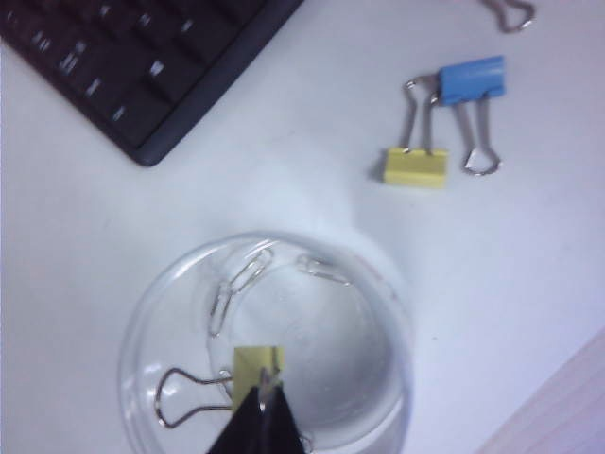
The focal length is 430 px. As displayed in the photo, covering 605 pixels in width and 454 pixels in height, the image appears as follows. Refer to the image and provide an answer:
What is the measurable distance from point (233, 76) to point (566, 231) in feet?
0.539

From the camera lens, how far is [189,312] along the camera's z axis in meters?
0.216

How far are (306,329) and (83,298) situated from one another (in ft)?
0.406

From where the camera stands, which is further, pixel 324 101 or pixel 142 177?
pixel 142 177

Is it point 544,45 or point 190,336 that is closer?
point 544,45

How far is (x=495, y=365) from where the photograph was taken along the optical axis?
0.184 meters

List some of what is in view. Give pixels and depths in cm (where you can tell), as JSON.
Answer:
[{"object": "yellow clip", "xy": [257, 367], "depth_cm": 11.3}, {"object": "clear round box", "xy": [164, 293]}, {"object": "blue clip", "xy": [473, 78], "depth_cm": 18.2}, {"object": "keyboard", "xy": [131, 59], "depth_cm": 20.2}]

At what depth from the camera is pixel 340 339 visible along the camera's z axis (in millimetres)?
198

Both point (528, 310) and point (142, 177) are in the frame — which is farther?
point (142, 177)

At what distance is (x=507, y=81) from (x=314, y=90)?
8.5 centimetres

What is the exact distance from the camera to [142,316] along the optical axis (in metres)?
0.222

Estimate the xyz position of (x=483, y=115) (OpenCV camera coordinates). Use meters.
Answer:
(0.075, -0.049, 0.188)

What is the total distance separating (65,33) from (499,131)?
0.207 meters

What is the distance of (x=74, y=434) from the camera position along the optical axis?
0.749 feet

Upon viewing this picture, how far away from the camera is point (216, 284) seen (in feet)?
0.701

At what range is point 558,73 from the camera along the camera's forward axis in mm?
182

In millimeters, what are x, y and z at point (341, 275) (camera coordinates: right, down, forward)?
(15, 22, 200)

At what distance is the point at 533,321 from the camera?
18.1 cm
